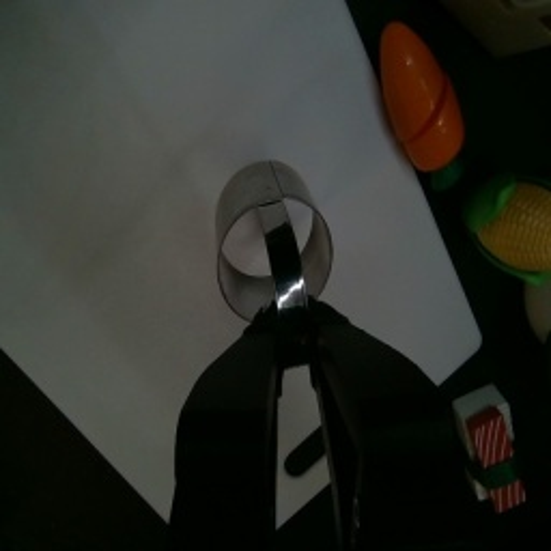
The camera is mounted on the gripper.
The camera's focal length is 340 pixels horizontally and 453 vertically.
Prompt: quick q: pixel column 153, row 59 farther from cam than pixel column 351, row 252? Reply YES or NO.
Response: NO

Prompt: So how far away from us is pixel column 242, row 134 in this picture (inches)? Just the number.
Response: 7.8

Prompt: I want the depth gap: how far behind pixel column 343, row 54 is pixel column 474, row 345 (inches)? Just the number.
Response: 2.6

Prompt: Could you estimate how far pixel column 498, row 125 is from the camera (inches)? Just the number.
Response: 8.7

Prompt: How far apart, point to point, are pixel column 153, row 59 and pixel column 242, row 134 (inches)? Just the number.
Response: 2.2

Prompt: Tell me how far into the scene pixel column 386, row 173 sits, measured from the camera. I need it in inches. Just the number.
Response: 8.6

Prompt: what is distance between pixel column 386, row 173 and pixel column 498, row 125
I need it in inches. Just the number.
Response: 3.1

